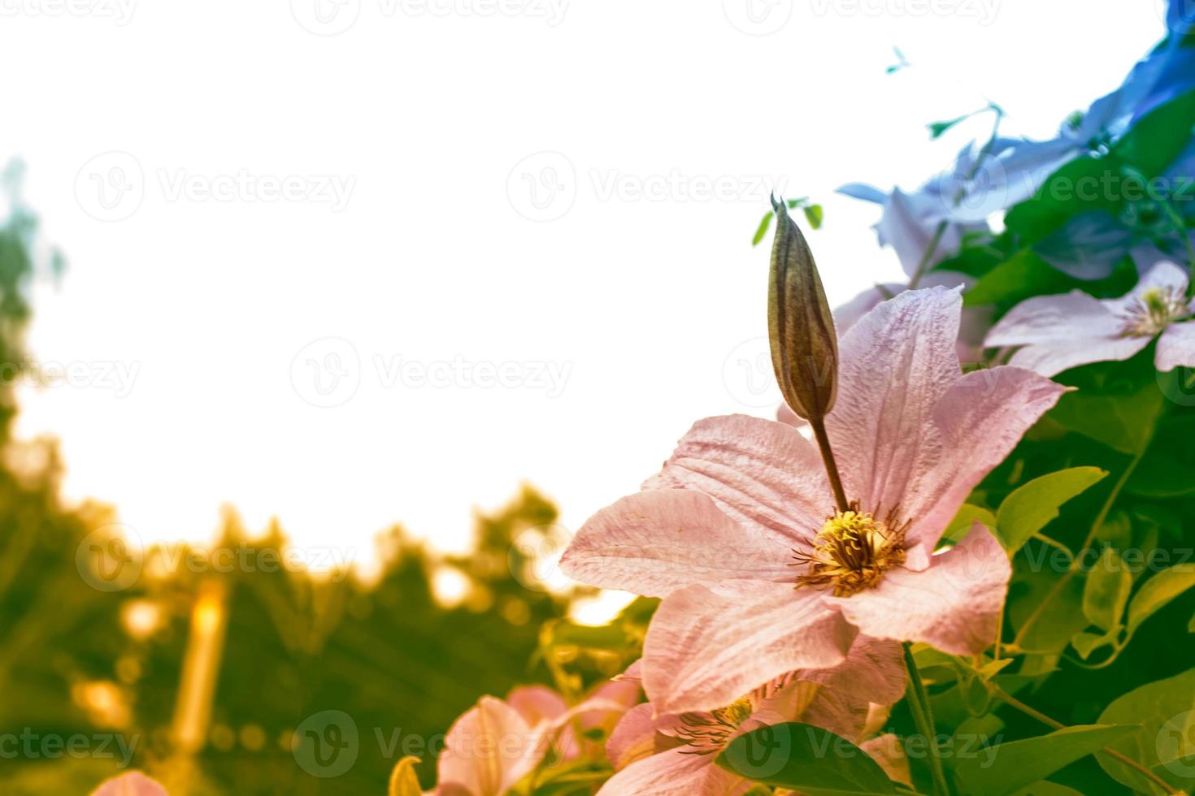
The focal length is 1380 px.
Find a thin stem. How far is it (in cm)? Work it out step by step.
Position in the image: (1082, 549)
Edges: (1017, 647), (1146, 442)
Apparent size = √((1146 − 1017)² + (647 − 442)²) = 242 px
Physical size ≈ 7.0 cm
Depth = focal length × physical size ÷ apparent size = 1380 × 7.0 ÷ 242 = 39.9 cm
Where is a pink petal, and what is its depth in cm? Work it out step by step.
Position in the image: (892, 395)
Edges: (866, 510), (922, 290)
Apparent size = √((922 − 866)² + (510 − 290)²) = 227 px
Physical size ≈ 5.6 cm
Depth = focal length × physical size ÷ apparent size = 1380 × 5.6 ÷ 227 = 34.0 cm
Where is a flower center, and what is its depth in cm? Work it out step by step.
Position in the image: (852, 551)
Edges: (797, 577), (906, 526)
Apparent size = √((906 − 797)² + (577 − 526)²) = 120 px
Physical size ≈ 2.8 cm
Depth = focal length × physical size ÷ apparent size = 1380 × 2.8 ÷ 120 = 32.2 cm
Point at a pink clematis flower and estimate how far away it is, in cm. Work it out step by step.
Position in the image: (791, 531)
Edges: (645, 646), (1042, 378)
Apparent size = √((1042 − 645)² + (646 − 378)²) = 479 px
Physical size ≈ 11.3 cm
Depth = focal length × physical size ÷ apparent size = 1380 × 11.3 ÷ 479 = 32.6 cm
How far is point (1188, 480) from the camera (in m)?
0.41
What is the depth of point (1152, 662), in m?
0.41
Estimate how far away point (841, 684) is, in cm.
31.6
